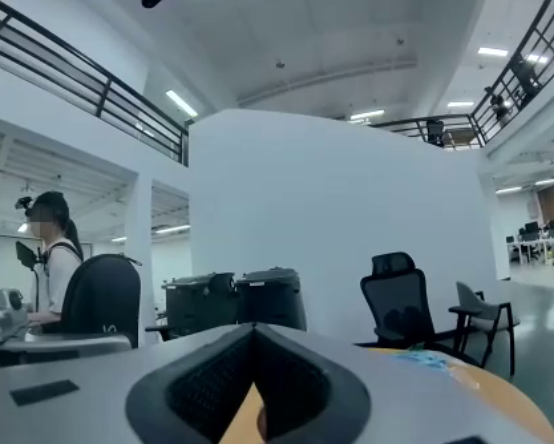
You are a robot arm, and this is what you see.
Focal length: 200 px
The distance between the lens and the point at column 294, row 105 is 548.8 centimetres.
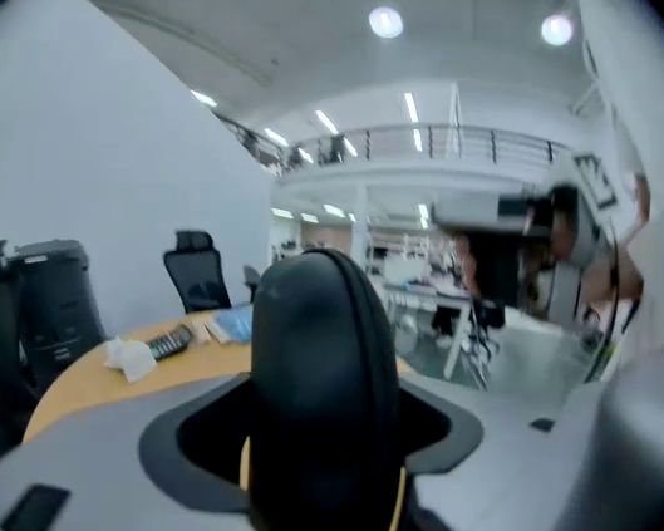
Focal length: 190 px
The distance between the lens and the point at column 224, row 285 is 138.6 centimetres.
